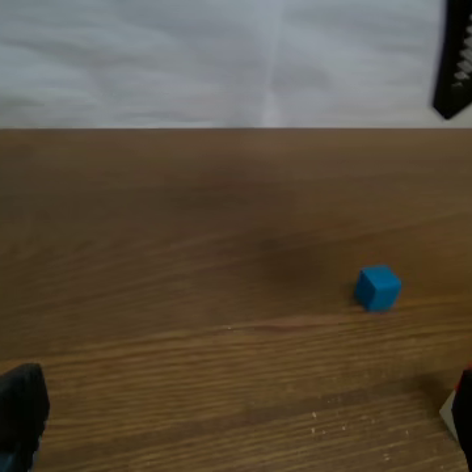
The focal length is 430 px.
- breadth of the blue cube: 0.037 m
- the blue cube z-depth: 0.356 m
